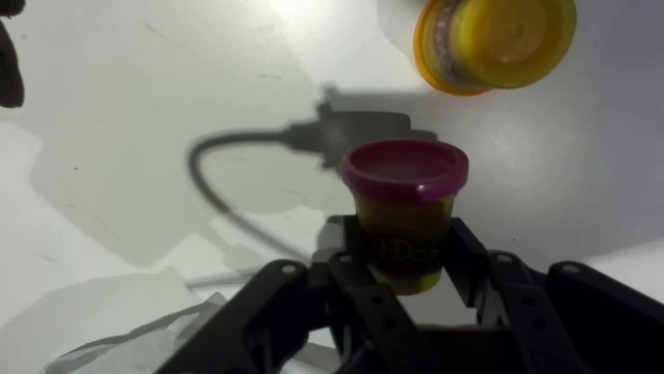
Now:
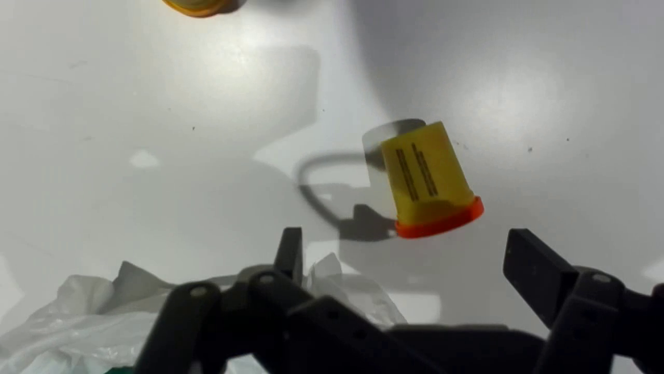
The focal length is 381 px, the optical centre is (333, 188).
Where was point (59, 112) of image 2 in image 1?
[206, 122]
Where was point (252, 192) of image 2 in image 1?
hidden
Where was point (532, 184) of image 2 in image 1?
out of view
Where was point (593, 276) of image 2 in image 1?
on the gripper
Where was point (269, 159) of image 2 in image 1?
hidden
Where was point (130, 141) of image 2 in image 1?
[274, 186]
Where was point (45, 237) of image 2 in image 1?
[121, 239]
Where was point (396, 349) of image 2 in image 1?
on the gripper
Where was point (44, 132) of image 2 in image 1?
[177, 135]
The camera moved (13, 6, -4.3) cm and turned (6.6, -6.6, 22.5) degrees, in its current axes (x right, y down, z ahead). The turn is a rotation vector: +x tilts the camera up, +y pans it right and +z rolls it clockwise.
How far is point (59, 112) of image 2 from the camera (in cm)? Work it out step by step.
Match in image 1: (206, 122)
Lens distortion: small
Without the rotation = (206, 122) rotated by (-6.6, 6.6, -22.5) degrees = (246, 210)
Shift in x = 246 - 59 = 187 px
Pixels from centre = 246 - 333 = -87 px
Depth = (focal length * move right - pixels from centre * move ahead) / shift = (381 * 13 - (-87) * (-4.3)) / 187 = (4953 - 374.1) / 187 = 4578.9 / 187 = 24.5 cm
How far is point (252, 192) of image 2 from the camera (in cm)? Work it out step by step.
Match in image 1: hidden, so can't triangulate
Estimated depth ~ 25.5 cm
